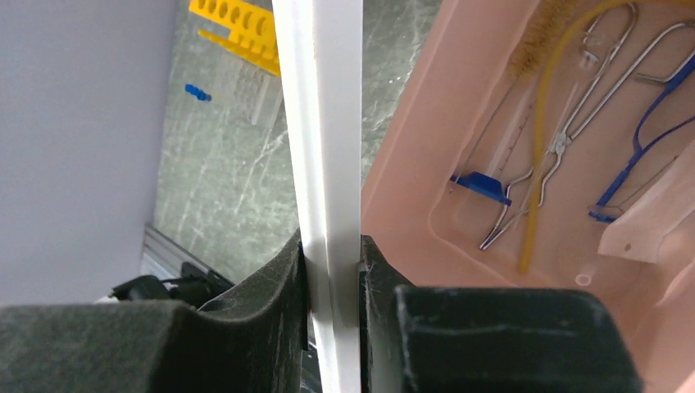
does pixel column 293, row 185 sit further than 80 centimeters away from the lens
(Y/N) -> N
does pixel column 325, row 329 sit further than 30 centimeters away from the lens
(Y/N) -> N
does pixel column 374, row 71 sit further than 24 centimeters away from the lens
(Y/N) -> Y
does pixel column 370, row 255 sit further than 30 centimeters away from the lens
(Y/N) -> N
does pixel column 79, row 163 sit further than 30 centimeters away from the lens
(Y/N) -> Y
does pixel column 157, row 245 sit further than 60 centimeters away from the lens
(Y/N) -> Y
